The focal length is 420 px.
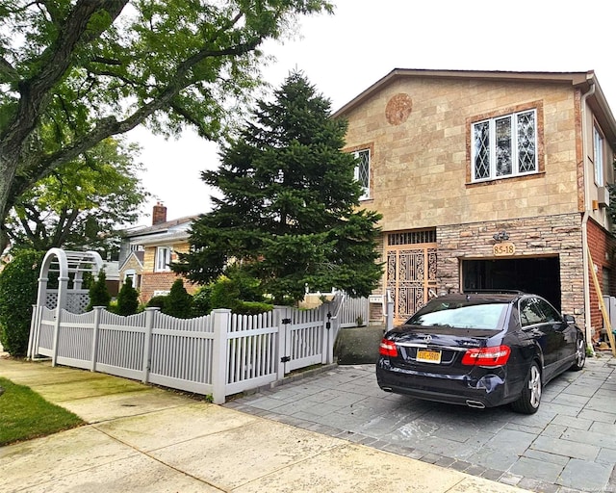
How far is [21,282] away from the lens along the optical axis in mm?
11047

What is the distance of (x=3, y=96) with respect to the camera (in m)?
6.41

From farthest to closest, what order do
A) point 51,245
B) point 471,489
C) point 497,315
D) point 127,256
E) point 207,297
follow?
point 127,256, point 51,245, point 207,297, point 497,315, point 471,489

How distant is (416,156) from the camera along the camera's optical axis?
41.5ft

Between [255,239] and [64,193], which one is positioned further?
[64,193]

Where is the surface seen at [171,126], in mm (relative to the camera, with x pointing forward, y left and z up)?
(11469, 3753, 3302)

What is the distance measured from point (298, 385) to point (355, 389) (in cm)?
98

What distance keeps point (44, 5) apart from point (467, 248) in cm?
1063

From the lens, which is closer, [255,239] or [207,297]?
[255,239]

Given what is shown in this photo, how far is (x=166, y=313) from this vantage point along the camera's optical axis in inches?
327

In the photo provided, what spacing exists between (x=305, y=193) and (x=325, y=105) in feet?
6.95

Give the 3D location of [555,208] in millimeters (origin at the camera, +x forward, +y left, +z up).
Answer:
(10094, -6011, 922)

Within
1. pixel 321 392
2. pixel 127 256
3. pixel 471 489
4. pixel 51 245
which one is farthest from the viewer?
pixel 127 256

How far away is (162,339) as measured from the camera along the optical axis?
280 inches

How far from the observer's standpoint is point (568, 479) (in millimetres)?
3592

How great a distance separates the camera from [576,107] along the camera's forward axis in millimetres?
9953

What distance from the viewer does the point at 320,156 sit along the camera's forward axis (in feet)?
25.7

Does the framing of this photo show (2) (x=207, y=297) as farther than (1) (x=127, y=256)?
No

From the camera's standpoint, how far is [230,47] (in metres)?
9.20

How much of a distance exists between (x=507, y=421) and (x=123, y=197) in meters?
29.5

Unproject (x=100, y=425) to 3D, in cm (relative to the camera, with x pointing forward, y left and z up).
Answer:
(509, 253, -218)

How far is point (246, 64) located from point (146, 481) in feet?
31.6

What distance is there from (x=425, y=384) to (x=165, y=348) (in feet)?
14.4
